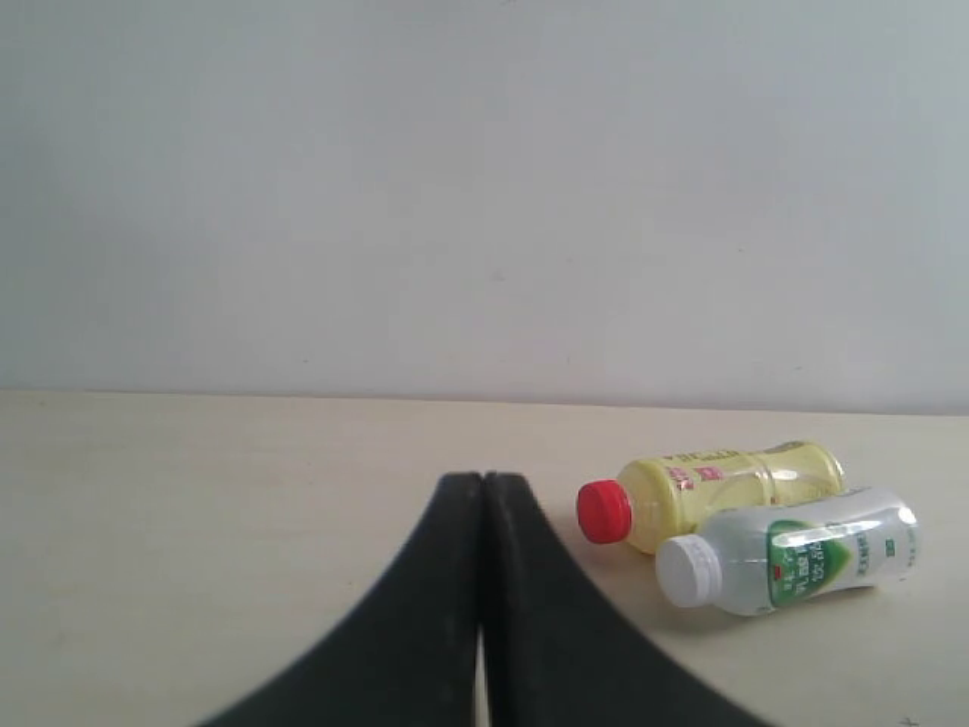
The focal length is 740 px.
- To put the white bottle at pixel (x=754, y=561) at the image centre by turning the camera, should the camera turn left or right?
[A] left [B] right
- B
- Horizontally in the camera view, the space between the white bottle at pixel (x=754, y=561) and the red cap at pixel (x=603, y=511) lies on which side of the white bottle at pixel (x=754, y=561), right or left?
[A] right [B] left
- B
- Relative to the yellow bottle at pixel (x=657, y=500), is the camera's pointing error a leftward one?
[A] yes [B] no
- A
